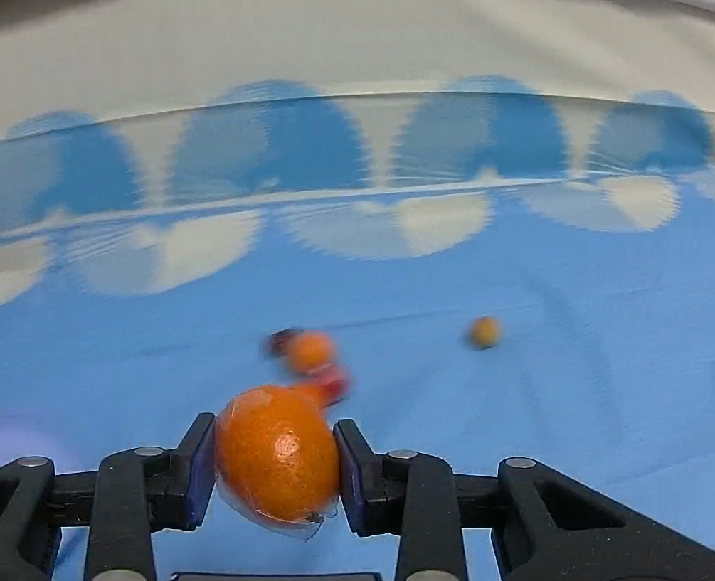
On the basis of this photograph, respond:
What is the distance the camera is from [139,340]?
1.659 feet

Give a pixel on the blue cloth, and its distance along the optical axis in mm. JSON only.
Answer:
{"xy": [602, 397], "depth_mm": 396}

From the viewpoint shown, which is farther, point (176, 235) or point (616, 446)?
point (176, 235)

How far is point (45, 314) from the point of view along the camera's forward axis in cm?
55.7

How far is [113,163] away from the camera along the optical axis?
64.4 cm

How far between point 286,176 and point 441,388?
0.387 meters

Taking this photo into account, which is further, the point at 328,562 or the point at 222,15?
the point at 222,15

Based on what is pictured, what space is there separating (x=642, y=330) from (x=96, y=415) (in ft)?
1.671

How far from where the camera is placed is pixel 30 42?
565 mm

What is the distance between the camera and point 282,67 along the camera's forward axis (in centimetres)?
63.6

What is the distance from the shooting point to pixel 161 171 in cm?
66.0

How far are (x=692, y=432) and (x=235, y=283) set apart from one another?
477mm

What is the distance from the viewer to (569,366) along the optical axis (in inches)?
16.93

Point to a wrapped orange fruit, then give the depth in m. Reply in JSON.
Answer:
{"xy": [279, 454], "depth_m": 0.119}

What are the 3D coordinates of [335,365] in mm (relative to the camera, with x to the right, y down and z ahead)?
(-17, 60, 425)

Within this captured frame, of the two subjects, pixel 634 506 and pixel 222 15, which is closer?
pixel 634 506

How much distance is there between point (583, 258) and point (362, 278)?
252 millimetres

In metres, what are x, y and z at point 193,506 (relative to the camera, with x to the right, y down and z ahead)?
(-0.031, 0.042, 0.093)

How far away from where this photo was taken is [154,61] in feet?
1.991
